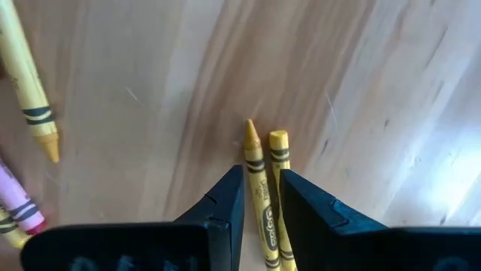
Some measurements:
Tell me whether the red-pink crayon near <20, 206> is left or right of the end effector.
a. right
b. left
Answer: b.
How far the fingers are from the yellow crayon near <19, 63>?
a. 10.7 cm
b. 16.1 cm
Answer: a.
